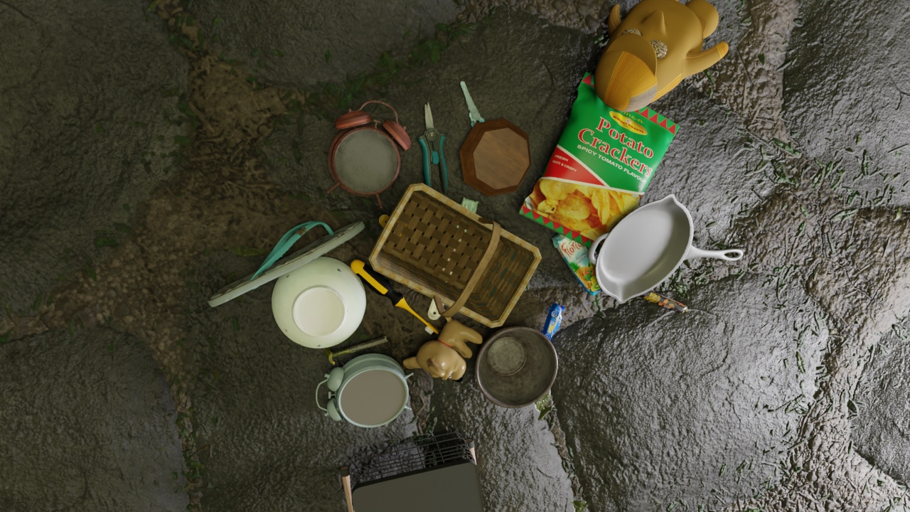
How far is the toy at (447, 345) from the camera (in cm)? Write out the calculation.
Edge pixels: (459, 322), (430, 375)
True span across the view ≈ 10.2 cm
Span in pixels = sqrt((459 - 430)^2 + (375 - 322)^2) = 60 px
Focal length ≈ 650 px
Depth = focal length * true span / span in pixels = 650 * 10.2 / 60 = 110.5 cm
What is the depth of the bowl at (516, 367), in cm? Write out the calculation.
Edge pixels: (475, 367), (558, 367)
True span across the view ≈ 14.4 cm
Span in pixels = 558 - 475 = 83 px
Depth = focal length * true span / span in pixels = 650 * 14.4 / 83 = 112.8 cm
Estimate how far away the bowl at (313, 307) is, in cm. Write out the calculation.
Edge pixels: (271, 302), (366, 302)
True span across the view ≈ 15.3 cm
Span in pixels = 366 - 271 = 95 px
Depth = focal length * true span / span in pixels = 650 * 15.3 / 95 = 104.7 cm
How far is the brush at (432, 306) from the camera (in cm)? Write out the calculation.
Edge pixels: (471, 199), (433, 320)
True span across the view ≈ 21.5 cm
Span in pixels = sqrt((471 - 433)^2 + (320 - 199)^2) = 127 px
Depth = focal length * true span / span in pixels = 650 * 21.5 / 127 = 110.0 cm
